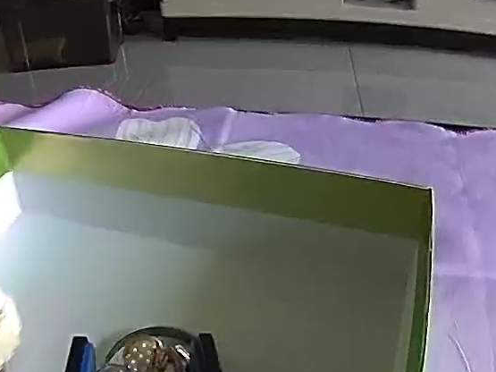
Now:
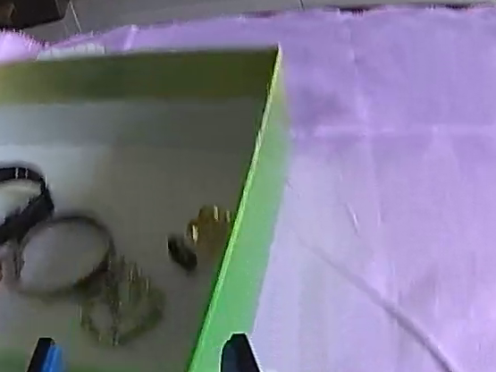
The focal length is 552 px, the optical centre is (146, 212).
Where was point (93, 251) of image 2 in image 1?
out of view
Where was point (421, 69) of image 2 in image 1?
out of view
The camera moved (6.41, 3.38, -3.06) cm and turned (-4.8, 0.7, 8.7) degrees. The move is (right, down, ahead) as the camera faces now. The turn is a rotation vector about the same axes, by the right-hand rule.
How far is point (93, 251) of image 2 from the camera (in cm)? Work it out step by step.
Match in image 1: out of view, so can't triangulate
Depth by eye ≈ 30.7 cm
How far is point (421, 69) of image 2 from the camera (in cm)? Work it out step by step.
Match in image 1: out of view, so can't triangulate
Depth by eye ≈ 37.0 cm
